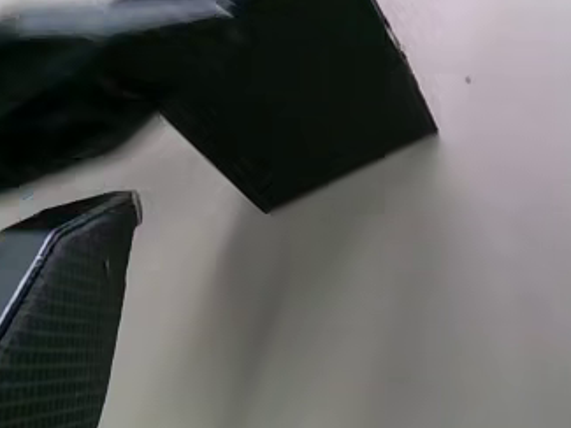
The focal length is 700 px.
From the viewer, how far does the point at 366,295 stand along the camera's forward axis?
0.498 feet

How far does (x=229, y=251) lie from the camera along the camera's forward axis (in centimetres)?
17.1

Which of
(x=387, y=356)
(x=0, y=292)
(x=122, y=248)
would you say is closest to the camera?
(x=0, y=292)

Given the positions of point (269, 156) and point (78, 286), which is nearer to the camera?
point (78, 286)

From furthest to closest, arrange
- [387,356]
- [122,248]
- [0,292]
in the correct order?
1. [387,356]
2. [122,248]
3. [0,292]

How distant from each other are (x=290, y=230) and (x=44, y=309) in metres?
0.10

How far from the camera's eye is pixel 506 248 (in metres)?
0.14

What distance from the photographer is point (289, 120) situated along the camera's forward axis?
0.490ft

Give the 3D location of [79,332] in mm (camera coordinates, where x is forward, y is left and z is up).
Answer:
(79, 23, -13)

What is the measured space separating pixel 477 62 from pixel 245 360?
3.61 inches

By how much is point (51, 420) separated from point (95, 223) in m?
0.03

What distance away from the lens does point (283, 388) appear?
14.6 centimetres

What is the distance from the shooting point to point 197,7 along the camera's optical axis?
11.2 cm

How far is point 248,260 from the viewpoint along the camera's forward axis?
6.61 inches

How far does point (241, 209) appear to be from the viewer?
177 millimetres

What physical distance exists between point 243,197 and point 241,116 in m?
0.04

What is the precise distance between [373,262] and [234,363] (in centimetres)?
3.8

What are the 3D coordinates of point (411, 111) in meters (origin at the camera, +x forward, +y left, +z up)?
(0.158, -0.029, 0.024)

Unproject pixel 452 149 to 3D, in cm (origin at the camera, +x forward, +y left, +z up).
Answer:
(16.2, -4.0, 1.5)

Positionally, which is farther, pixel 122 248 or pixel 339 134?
pixel 339 134

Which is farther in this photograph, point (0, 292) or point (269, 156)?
point (269, 156)

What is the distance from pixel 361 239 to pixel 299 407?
4.1cm

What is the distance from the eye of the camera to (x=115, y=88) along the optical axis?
112 millimetres
